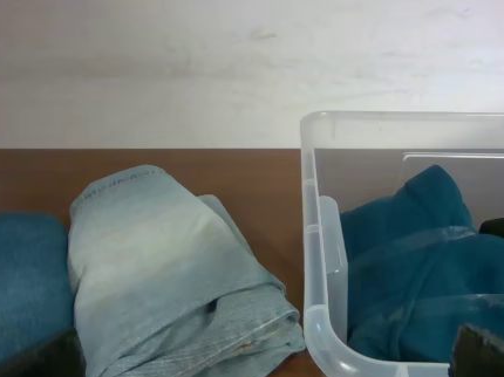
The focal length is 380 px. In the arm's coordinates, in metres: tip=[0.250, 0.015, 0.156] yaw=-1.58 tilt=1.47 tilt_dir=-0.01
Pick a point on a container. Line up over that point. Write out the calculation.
Container: pixel (363, 370)
Where the gripper would land: below the image
Gap right in the image ~ 0.036 m
Gap up in the image ~ 0.027 m
Image right, in the arm's axes = (cos(yaw), sin(yaw)) = (cos(-1.58), sin(-1.58)) = (-0.009, -1.000)
Image up, in the arm's axes = (-sin(yaw), cos(yaw)) = (1.000, -0.009)
Move = gap right * image right + gap up * image up = 0.036 * (-0.009, -1.000) + 0.027 * (1.000, -0.009) = (0.027, -0.036) m
Goal = tip + move = (0.250, 0.015) + (0.027, -0.036) = (0.277, -0.021) m
Length of the move = sqrt(0.027**2 + (-0.036)**2) = 0.045 m
Lined up before moving (within 0.02 m)? 0.045 >= 0.02, so no
